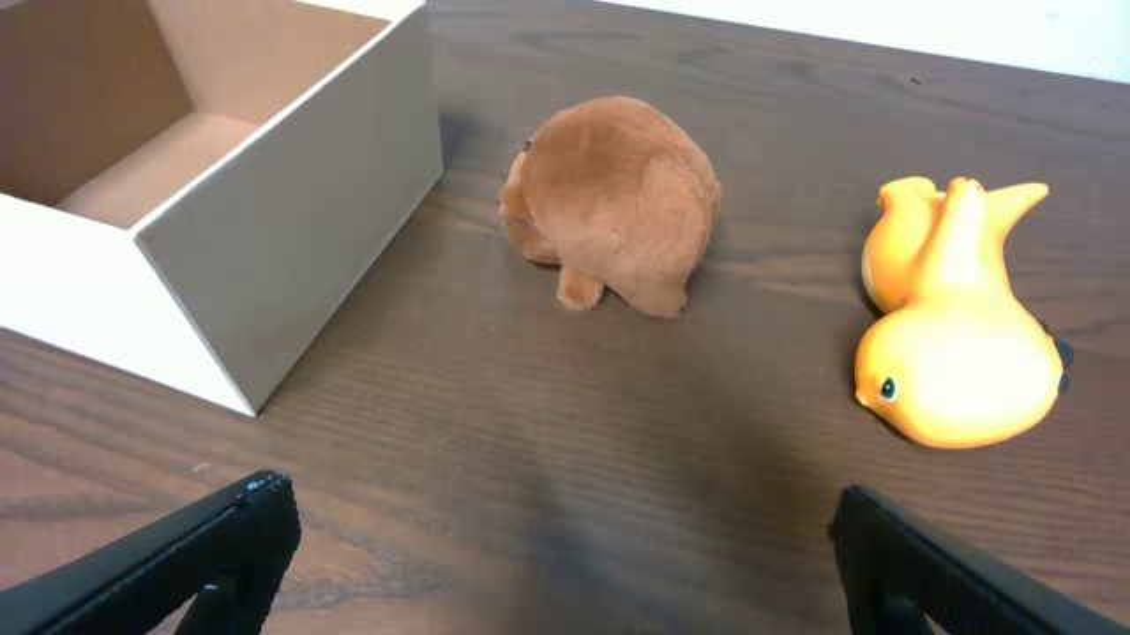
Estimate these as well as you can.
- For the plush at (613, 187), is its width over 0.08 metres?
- yes
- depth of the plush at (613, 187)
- 0.244 metres
